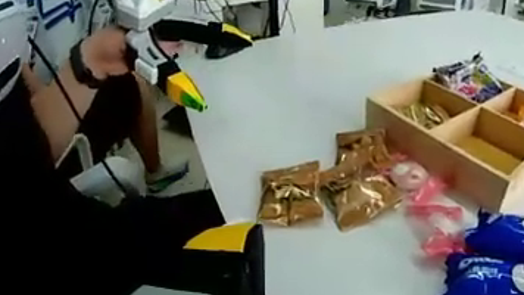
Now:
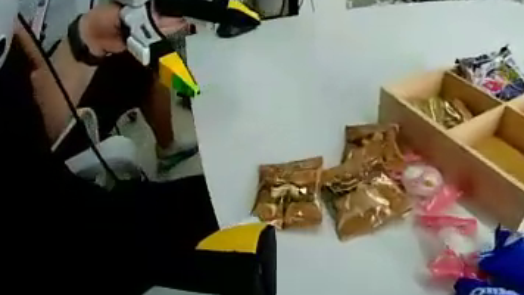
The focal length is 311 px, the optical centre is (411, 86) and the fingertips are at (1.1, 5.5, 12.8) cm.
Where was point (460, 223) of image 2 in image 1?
[447, 210]
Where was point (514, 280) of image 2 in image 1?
[499, 252]
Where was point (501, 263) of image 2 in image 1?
[485, 238]
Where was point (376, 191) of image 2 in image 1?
[368, 186]
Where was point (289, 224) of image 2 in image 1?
[294, 221]
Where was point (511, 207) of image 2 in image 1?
[489, 191]
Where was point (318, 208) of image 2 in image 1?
[319, 205]
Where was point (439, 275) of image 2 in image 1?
[432, 254]
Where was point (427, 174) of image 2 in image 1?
[414, 170]
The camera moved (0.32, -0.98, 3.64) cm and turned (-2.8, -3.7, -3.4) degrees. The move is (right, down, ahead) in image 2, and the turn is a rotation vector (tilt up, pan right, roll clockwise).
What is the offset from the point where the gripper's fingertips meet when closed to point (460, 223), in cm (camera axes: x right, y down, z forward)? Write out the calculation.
Match in image 1: (447, 210)
Lens distortion: too large to triangulate
Depth ≈ 24.0 cm
Right of the camera ≈ 4.0 cm
Down from the camera ≈ 11.4 cm
From the fingertips = (right, down, depth) − fingertips = (4.0, 11.4, 24.0) − (1.1, 5.5, 12.8) = (2.9, 5.9, 11.2) cm
Between the fingers? no
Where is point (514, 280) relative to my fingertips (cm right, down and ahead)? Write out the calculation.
Match in image 1: (499, 252)
Lens distortion: too large to triangulate
Depth ≈ 16.8 cm
Right of the camera ≈ 6.8 cm
Down from the camera ≈ 12.8 cm
From the fingertips = (right, down, depth) − fingertips = (6.8, 12.8, 16.8) − (1.1, 5.5, 12.8) = (5.7, 7.3, 4.0) cm
Between the fingers? no
